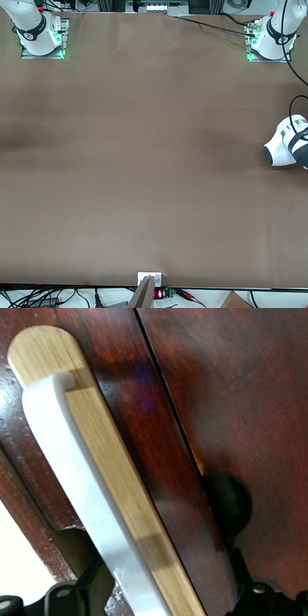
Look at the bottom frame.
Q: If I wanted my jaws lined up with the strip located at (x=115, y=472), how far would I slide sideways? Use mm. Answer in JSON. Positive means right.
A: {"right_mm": -22}
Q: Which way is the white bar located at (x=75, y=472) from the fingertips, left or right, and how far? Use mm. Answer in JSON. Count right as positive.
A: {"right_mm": -30}
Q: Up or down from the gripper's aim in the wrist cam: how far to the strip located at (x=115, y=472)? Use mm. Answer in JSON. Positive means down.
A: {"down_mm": -48}
